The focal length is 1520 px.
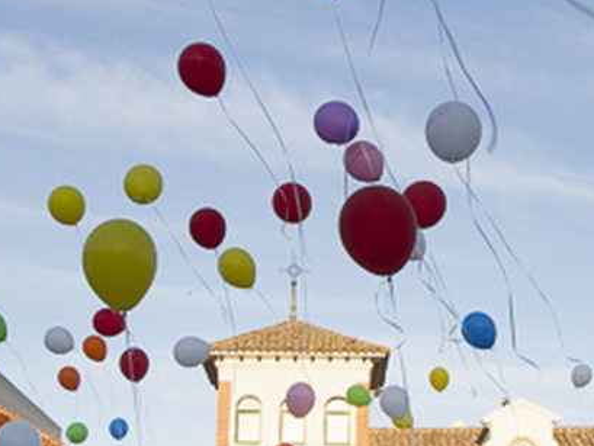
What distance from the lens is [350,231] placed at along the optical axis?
29.5ft

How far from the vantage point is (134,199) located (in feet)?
43.8

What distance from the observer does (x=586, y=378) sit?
744 inches

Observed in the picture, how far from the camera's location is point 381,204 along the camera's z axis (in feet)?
29.3

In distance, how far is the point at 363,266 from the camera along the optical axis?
359 inches

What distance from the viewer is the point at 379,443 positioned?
1431 inches

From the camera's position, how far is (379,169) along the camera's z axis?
40.7 ft

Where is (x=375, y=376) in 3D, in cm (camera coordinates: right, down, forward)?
(188, 366, 3603)

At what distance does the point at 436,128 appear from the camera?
11.1 metres

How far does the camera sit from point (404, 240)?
355 inches

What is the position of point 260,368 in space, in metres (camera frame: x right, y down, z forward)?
(-0.83, 3.38, 35.41)
